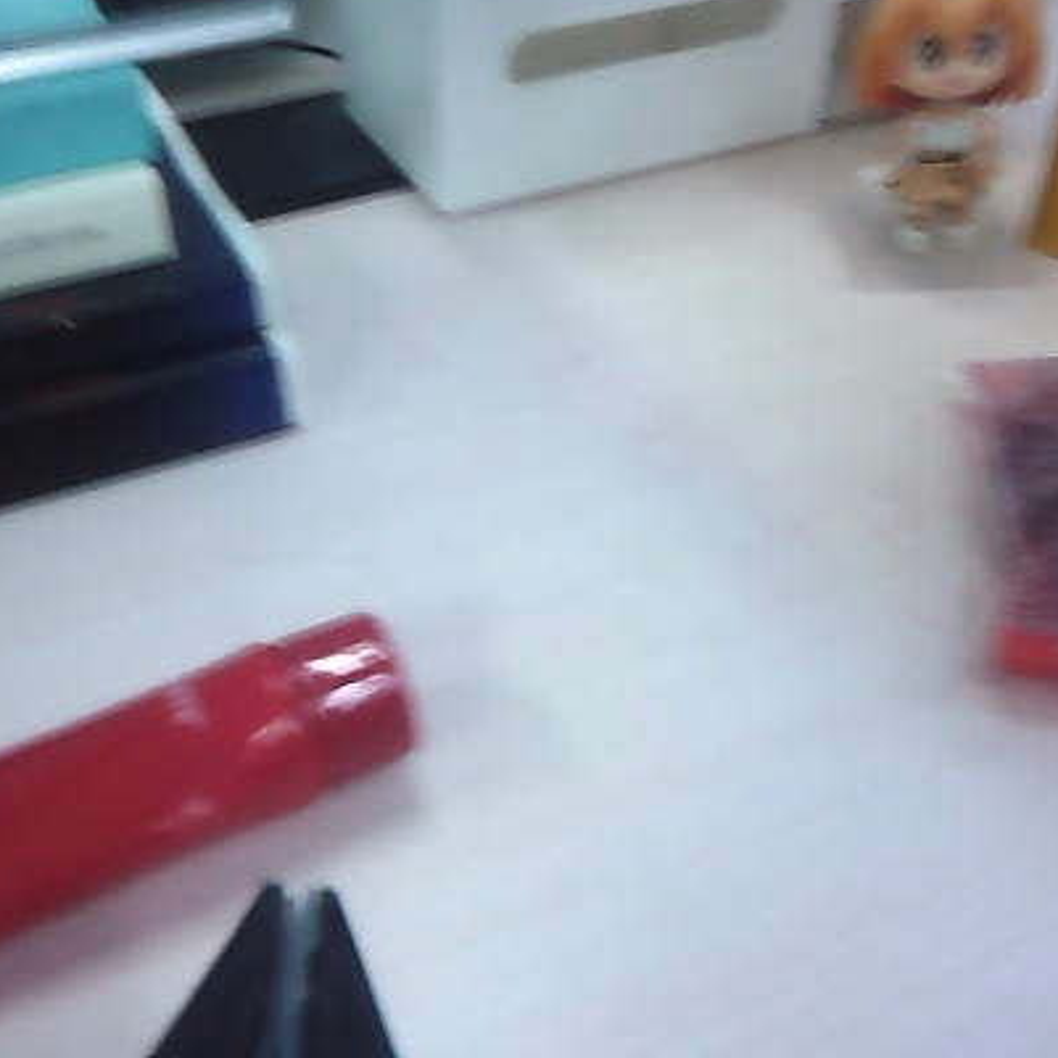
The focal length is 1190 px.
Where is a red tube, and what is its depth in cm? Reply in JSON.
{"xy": [88, 803], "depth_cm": 22.5}
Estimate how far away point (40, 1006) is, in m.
0.220
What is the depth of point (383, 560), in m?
0.310
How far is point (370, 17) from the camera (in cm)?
47.0
